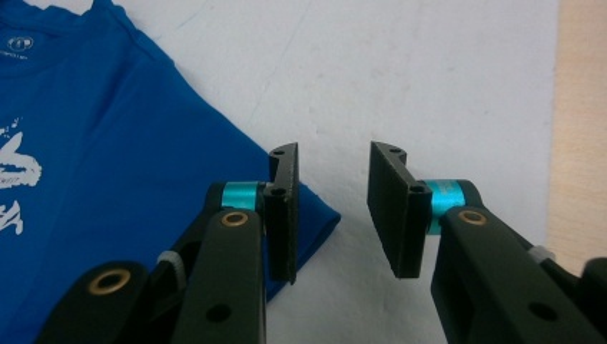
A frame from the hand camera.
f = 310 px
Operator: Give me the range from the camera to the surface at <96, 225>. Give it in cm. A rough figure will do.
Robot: 13cm
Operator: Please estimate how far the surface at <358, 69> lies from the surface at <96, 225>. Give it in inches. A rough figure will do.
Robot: 5in
